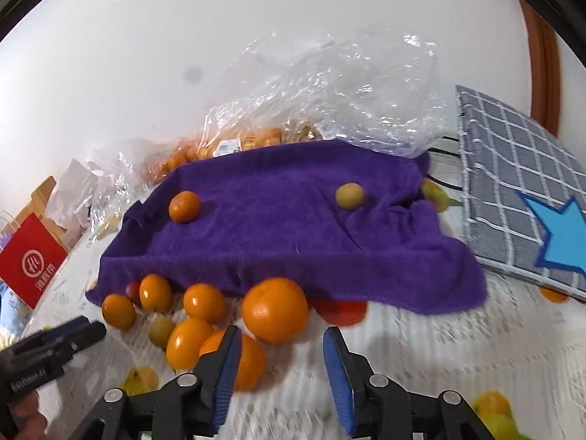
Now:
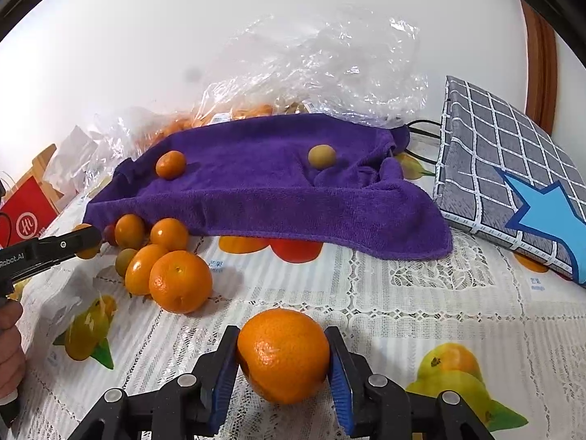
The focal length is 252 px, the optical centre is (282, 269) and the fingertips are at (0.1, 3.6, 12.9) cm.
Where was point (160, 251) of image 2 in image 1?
[201, 326]
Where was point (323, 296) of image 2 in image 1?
[376, 360]
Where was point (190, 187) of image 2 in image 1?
[211, 234]
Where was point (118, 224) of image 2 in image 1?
[142, 286]
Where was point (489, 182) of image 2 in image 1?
[513, 211]
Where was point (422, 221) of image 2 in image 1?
[462, 275]
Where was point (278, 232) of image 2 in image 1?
[321, 293]
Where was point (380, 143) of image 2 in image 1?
[409, 179]
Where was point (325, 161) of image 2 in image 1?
[355, 202]
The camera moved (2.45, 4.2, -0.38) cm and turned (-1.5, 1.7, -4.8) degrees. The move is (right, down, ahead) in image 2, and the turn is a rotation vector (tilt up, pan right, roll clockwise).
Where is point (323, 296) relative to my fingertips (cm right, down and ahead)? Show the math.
In image 1: (376, 360)
Lens distortion: too large to triangulate
Depth by eye ≈ 14.7 cm
Right of the camera = (x − centre x) × depth ÷ focal length = (323 − 282) × 14.7 ÷ 252 = 2.4 cm
Down from the camera = (y − centre y) × depth ÷ focal length = (296 − 269) × 14.7 ÷ 252 = 1.6 cm
From the fingertips = (right, down, depth) − fingertips = (2.4, 1.6, 14.7) − (0.1, 3.6, 12.9) = (2.3, -2.0, 1.8) cm
Would closing now pinch that exact spot? no
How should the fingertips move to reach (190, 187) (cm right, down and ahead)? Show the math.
In image 1: (211, 234)
Lens distortion: too large to triangulate
Depth by eye ≈ 26.0 cm
Right of the camera ≈ -10.4 cm
Down from the camera ≈ -9.1 cm
From the fingertips = (right, down, depth) − fingertips = (-10.4, -9.1, 26.0) − (0.1, 3.6, 12.9) = (-10.5, -12.7, 13.1) cm
Would closing now pinch that exact spot? no
